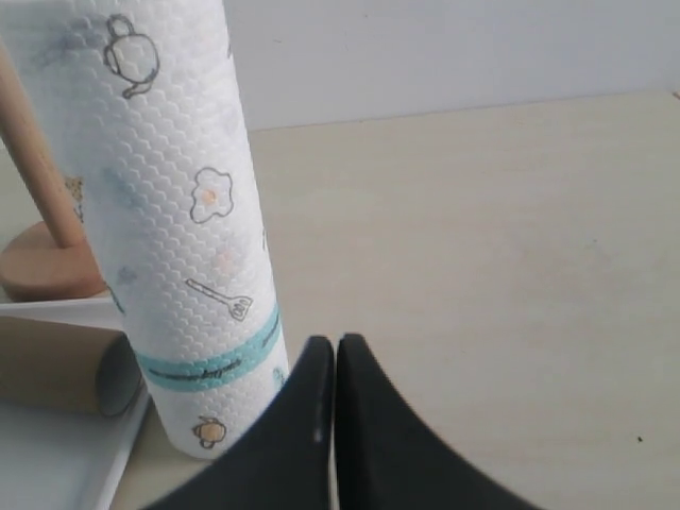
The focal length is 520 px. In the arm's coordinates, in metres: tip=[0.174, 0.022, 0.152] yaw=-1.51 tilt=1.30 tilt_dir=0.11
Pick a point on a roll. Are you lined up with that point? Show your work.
Roll: at (174, 224)
Where the gripper would land if it went straight down: below the image
Offset right in the image ≈ -0.070 m
Offset up in the image ≈ 0.098 m
Image right, in the arm's axes = (cos(yaw), sin(yaw)) = (cos(-1.51), sin(-1.51)) = (0.061, -0.998)
Image up, in the arm's axes = (-sin(yaw), cos(yaw)) = (0.998, 0.061)
Move = offset right × image right + offset up × image up = -0.070 × (0.061, -0.998) + 0.098 × (0.998, 0.061) = (0.094, 0.076) m
Target = tip + move = (0.174, 0.022) + (0.094, 0.076) = (0.268, 0.098) m
Length of the move = √(0.094² + 0.076²) = 0.121 m
Lined up (within 0.02 m)? 0.121 ≥ 0.02, so no
